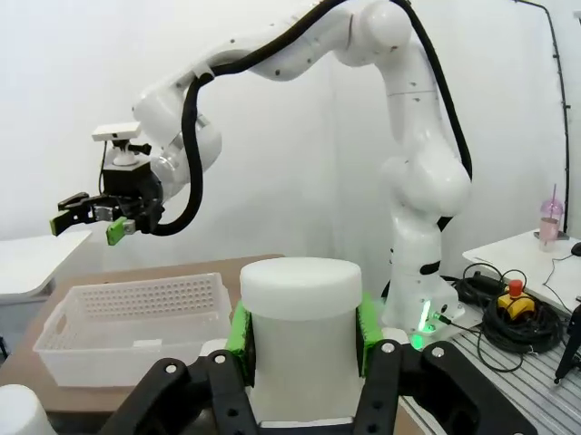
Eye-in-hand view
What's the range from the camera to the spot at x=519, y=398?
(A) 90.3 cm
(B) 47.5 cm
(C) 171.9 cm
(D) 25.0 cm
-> B
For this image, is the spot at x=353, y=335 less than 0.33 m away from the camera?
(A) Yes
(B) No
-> A
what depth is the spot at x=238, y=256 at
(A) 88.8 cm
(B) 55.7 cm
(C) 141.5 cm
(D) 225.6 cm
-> C
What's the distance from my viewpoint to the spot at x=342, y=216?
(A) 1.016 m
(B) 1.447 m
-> B
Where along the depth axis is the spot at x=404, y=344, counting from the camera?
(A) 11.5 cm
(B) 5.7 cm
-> A
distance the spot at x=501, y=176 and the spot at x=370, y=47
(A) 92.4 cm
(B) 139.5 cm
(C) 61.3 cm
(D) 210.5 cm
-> B
